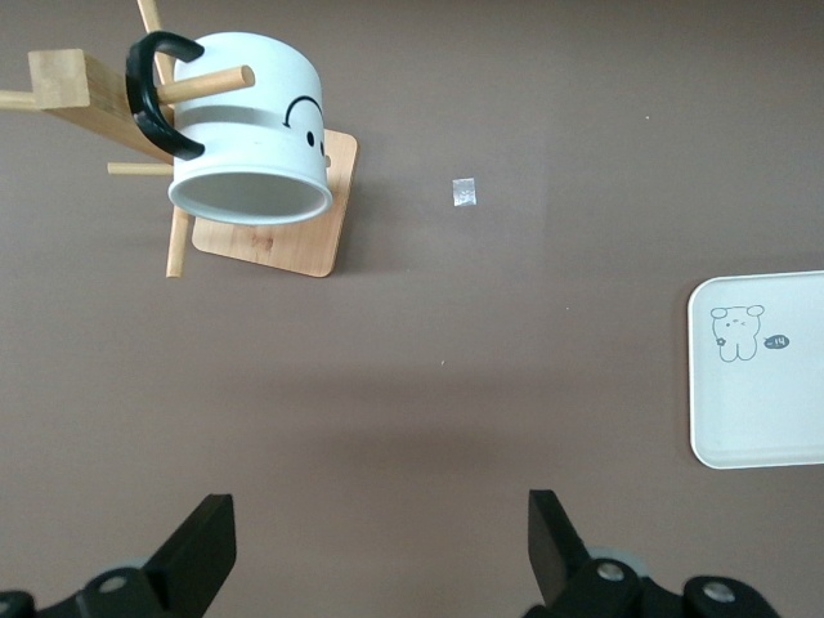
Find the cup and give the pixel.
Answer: (x=251, y=142)
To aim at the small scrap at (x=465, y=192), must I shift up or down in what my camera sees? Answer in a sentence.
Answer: For the jaws to point directly at the small scrap at (x=465, y=192), the camera frame direction is up.
